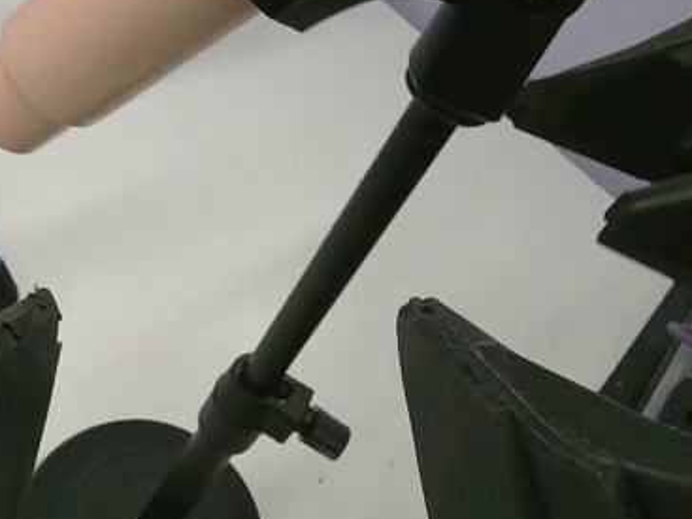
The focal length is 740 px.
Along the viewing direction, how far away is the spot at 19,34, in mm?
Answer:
147 millimetres.
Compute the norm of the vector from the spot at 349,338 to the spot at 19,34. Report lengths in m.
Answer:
0.344 metres.
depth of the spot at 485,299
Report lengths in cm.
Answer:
56.0 centimetres.
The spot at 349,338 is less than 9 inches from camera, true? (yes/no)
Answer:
No.
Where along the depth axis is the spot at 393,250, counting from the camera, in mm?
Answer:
547 millimetres.
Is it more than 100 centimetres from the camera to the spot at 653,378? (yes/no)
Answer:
No.
